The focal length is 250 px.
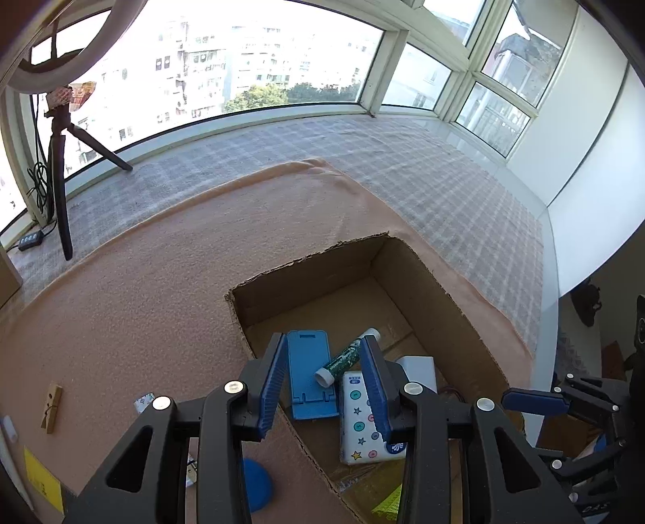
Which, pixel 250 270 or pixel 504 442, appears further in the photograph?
pixel 250 270

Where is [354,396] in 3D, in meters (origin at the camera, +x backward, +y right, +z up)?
(-0.172, 0.023, -0.092)

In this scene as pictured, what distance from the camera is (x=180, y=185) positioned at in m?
0.305

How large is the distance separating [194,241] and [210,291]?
0.227 ft

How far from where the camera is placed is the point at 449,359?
217 millimetres

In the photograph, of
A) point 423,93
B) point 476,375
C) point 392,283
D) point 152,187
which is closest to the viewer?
point 476,375

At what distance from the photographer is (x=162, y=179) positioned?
303 millimetres

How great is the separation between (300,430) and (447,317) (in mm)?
165

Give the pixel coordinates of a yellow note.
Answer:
[42,484]

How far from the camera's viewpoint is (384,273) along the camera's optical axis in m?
0.260

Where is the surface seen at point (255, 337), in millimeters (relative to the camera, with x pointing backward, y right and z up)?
(-206, -60, -55)

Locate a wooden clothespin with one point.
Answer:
[53,407]

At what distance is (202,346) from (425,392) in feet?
0.616

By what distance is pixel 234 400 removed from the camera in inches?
2.72

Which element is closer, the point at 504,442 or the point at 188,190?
the point at 504,442

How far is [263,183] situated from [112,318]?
266mm

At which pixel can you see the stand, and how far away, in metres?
(308, 372), 0.192 metres

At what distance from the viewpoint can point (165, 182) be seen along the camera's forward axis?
0.985ft

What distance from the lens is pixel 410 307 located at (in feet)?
0.800

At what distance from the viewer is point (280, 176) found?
354 millimetres
